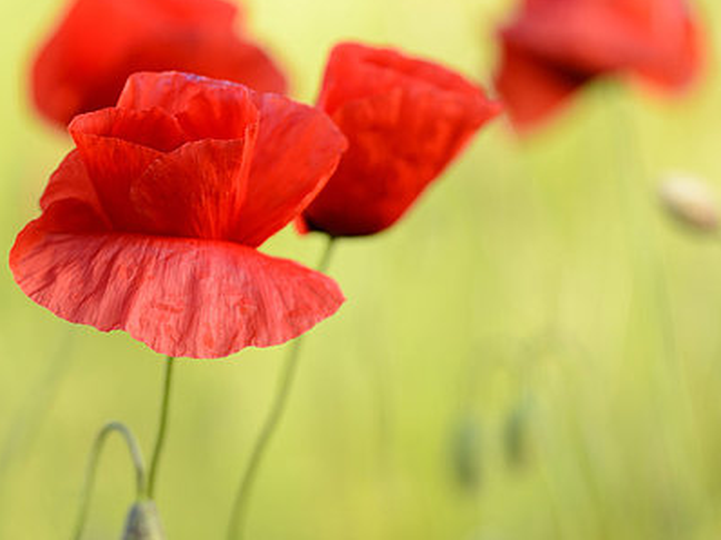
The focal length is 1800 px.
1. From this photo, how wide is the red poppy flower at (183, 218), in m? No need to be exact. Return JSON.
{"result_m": 0.07}
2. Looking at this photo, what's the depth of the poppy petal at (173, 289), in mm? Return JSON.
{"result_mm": 327}
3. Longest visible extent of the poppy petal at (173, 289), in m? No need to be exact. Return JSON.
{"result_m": 0.06}
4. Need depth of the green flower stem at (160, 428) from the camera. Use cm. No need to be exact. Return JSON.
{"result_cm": 33}
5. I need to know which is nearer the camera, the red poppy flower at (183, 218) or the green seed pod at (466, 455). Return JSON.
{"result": "red poppy flower"}
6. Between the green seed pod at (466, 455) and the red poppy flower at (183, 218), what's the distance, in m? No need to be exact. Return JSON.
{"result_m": 0.18}
